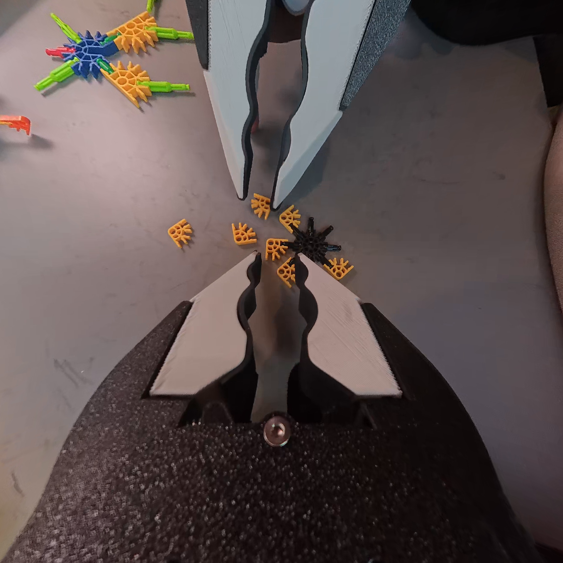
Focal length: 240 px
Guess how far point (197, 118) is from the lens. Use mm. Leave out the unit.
177
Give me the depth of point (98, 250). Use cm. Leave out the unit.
15.3
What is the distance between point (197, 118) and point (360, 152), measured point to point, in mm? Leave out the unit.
125
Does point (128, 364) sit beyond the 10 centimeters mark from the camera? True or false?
false
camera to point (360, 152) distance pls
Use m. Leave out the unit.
0.179
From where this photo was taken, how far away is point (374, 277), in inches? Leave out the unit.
6.3
